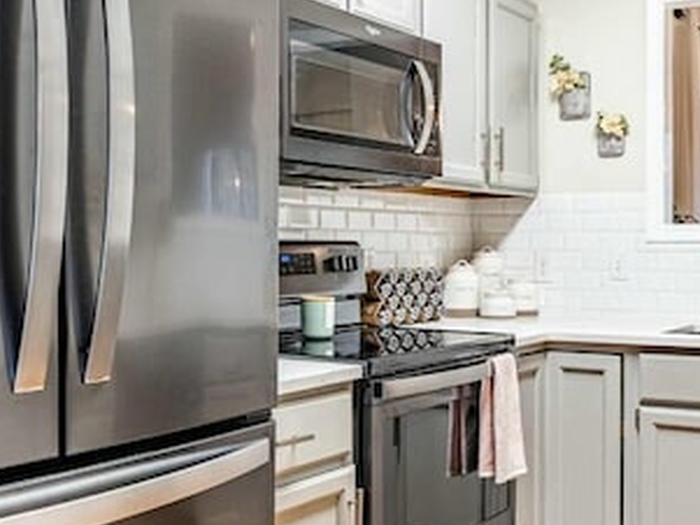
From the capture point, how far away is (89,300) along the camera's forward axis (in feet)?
4.71

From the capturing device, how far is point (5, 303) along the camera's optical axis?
1339 millimetres

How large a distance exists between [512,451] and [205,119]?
1.48 meters

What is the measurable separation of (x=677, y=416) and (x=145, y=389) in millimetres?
1926

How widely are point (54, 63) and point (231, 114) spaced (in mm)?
392

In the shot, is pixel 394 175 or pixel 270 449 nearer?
pixel 270 449

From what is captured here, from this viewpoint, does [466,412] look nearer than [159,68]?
No

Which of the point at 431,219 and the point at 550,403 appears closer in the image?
the point at 550,403

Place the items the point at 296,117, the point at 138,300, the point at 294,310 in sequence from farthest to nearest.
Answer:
1. the point at 294,310
2. the point at 296,117
3. the point at 138,300

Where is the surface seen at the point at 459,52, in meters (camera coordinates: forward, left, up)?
(3.40, -0.37, 0.72)

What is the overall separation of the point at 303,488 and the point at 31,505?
0.81m

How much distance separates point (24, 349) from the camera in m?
1.35

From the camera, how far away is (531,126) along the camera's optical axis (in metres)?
3.88

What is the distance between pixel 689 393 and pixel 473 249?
136 centimetres

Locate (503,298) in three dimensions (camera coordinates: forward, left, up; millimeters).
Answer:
(3699, -572, -134)

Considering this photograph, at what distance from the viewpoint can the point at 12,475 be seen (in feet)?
4.57

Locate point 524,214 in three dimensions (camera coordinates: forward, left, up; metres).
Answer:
(3.99, -0.70, 0.19)

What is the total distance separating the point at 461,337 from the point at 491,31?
4.42 feet

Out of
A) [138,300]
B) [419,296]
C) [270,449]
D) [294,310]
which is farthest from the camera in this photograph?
[419,296]

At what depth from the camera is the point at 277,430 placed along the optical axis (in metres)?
2.03

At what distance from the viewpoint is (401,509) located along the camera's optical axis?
7.89ft

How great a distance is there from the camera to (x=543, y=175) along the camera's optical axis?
3.94m

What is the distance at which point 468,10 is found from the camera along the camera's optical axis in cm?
344
